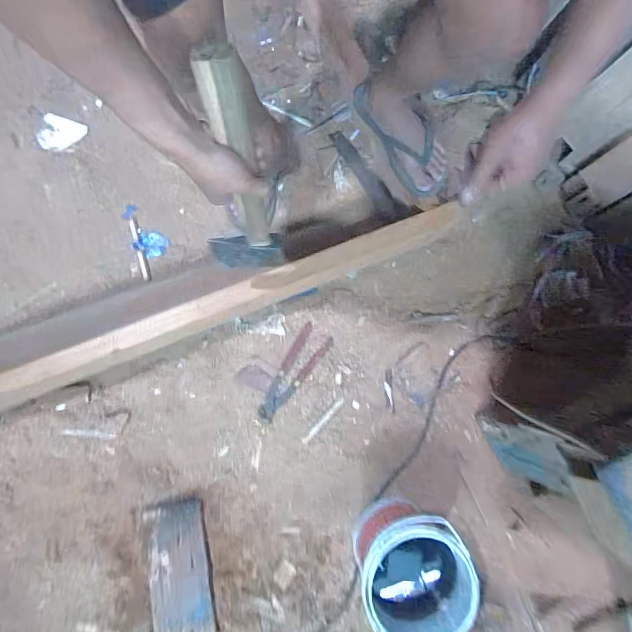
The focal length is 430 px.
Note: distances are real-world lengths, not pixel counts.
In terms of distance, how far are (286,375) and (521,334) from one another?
54.1 centimetres

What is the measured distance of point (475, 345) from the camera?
972 millimetres

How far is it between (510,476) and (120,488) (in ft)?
2.603

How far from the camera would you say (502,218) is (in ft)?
3.376

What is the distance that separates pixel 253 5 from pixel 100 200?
0.662 meters

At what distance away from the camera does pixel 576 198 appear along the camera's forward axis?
100.0 cm

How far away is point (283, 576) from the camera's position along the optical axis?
898mm

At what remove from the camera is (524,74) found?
3.322 ft

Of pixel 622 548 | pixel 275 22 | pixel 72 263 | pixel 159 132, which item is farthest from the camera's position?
pixel 275 22

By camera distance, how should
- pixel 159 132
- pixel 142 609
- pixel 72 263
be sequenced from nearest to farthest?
pixel 159 132
pixel 142 609
pixel 72 263

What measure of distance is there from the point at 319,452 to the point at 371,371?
0.674ft

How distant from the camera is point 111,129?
3.470ft

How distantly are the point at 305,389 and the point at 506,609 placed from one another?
597 millimetres

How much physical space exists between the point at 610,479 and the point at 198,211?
3.022ft

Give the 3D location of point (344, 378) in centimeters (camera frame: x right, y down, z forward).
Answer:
(6.3, 13.7, 95.3)

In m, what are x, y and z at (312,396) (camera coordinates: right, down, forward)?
(-0.007, 0.172, 0.944)

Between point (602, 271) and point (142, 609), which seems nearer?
point (142, 609)

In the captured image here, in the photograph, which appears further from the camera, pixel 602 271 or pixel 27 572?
pixel 602 271

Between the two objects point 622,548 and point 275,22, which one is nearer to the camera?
point 622,548

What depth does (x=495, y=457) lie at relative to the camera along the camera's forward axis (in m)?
0.882

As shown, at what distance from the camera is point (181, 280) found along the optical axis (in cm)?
93.4

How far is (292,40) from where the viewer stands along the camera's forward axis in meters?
1.092

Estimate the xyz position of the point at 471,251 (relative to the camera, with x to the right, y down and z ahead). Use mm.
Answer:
(372, -154, 1016)
